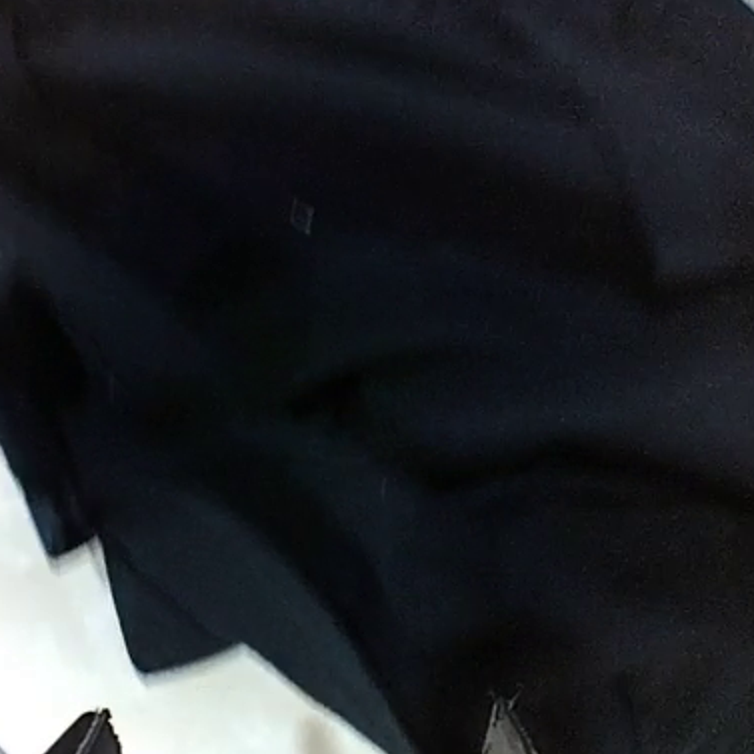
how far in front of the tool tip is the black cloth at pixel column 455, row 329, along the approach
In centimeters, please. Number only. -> 13.1
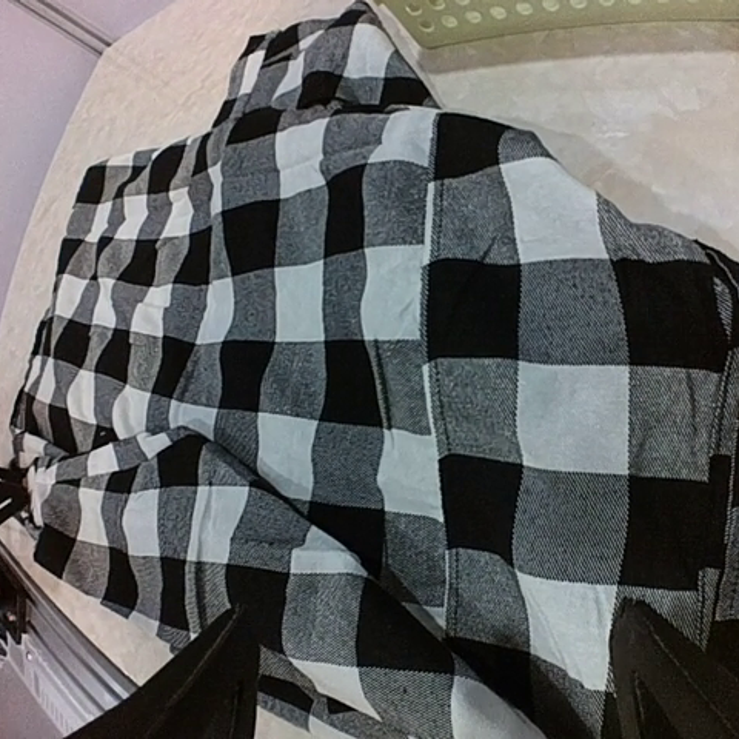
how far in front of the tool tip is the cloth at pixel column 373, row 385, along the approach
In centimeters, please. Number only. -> 14.6
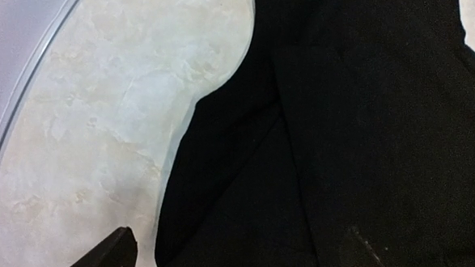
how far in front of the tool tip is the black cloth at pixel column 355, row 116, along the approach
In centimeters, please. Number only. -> 13.3
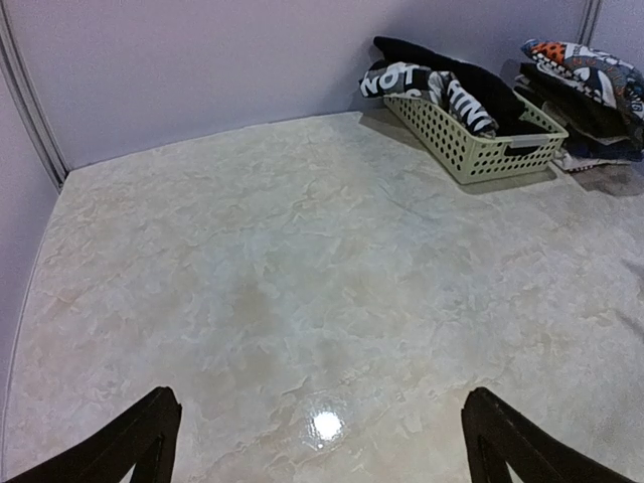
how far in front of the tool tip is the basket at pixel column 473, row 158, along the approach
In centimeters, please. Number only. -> 35.1
